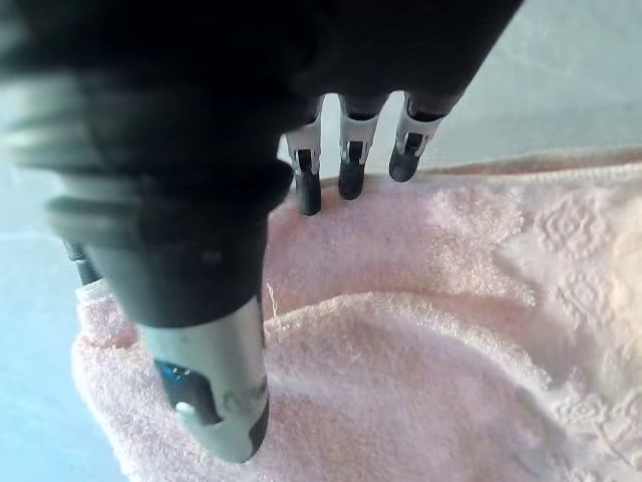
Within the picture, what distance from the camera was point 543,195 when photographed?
16.9 cm

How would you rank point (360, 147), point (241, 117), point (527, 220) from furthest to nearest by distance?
point (527, 220) → point (360, 147) → point (241, 117)

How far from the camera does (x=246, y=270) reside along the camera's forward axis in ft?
0.202

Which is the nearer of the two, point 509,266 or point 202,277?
point 202,277

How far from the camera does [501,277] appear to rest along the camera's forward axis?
0.575ft

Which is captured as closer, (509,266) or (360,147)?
(360,147)

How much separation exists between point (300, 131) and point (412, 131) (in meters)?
0.047

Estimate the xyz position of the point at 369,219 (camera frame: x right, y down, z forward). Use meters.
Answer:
(0.033, -0.019, 0.177)

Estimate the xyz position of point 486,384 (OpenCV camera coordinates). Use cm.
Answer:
(10.2, 7.8, 17.8)

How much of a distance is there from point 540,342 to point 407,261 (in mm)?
87

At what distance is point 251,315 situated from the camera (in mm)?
71

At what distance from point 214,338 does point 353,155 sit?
0.112m

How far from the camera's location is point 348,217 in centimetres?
17.8

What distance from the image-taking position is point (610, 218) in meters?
0.163

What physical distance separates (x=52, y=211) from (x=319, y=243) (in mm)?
139

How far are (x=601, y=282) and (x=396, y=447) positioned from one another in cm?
14.9

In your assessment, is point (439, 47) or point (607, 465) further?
point (607, 465)

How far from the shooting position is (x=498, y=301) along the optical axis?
0.176 metres

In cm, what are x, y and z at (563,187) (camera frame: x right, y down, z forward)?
(13.9, -3.6, 16.7)

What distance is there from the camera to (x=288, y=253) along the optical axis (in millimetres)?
178

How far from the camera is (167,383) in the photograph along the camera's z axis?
7.0 centimetres

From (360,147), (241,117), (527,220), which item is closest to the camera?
(241,117)
